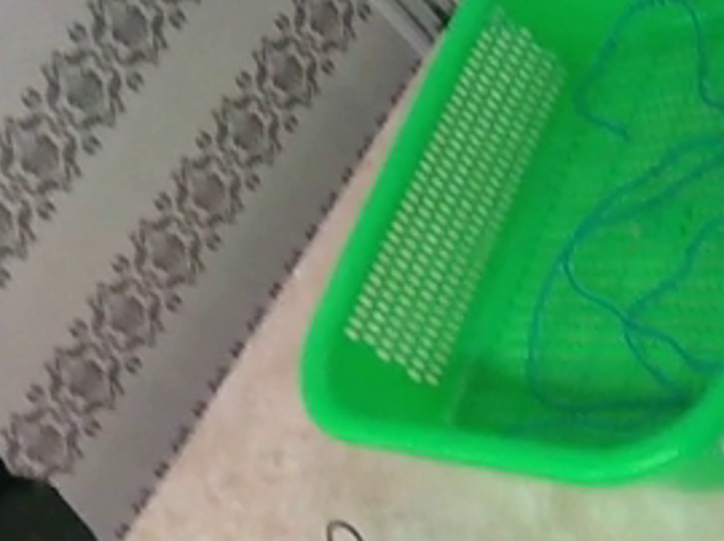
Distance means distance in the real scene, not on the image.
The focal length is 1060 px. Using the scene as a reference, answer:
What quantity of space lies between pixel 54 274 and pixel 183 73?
0.609 feet

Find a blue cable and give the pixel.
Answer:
[655,191]

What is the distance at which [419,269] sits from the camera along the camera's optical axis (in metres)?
0.64

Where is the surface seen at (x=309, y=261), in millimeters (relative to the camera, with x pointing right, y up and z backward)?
(-42, 7, -823)

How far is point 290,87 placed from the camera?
880 millimetres

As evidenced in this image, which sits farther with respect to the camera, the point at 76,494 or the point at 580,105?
the point at 76,494

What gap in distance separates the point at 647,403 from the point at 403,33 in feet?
1.60

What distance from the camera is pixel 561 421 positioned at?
57.6 centimetres

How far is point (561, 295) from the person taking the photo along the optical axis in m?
0.63

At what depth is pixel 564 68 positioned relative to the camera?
2.353 feet

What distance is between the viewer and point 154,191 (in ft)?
2.69

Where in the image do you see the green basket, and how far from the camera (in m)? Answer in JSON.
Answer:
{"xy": [467, 215], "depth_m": 0.660}

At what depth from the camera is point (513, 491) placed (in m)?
0.57

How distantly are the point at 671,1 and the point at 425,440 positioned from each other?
349 mm

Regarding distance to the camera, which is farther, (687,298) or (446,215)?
(446,215)

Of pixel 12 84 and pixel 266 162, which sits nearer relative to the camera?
pixel 12 84

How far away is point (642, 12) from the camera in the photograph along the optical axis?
699mm

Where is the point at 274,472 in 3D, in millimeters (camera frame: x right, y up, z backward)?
(-60, -137, -709)

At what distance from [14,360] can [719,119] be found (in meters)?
0.51
